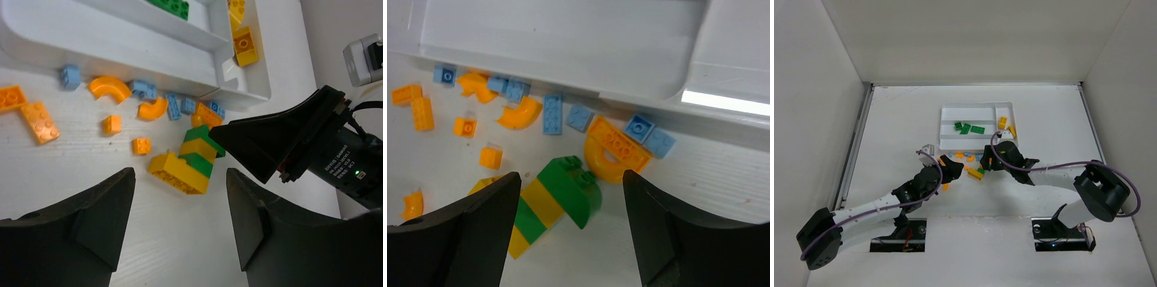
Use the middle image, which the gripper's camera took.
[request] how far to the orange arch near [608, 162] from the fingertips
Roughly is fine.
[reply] approx. 0.04 m
